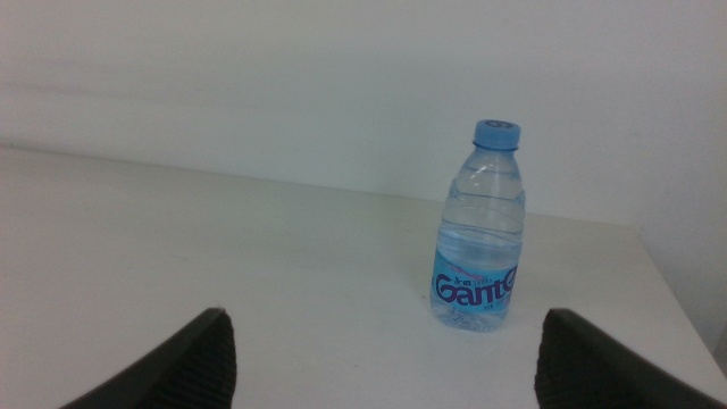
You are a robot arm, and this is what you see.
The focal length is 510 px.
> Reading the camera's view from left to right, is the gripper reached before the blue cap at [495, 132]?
Yes
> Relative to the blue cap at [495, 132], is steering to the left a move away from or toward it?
Away from
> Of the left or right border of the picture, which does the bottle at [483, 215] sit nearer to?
Right
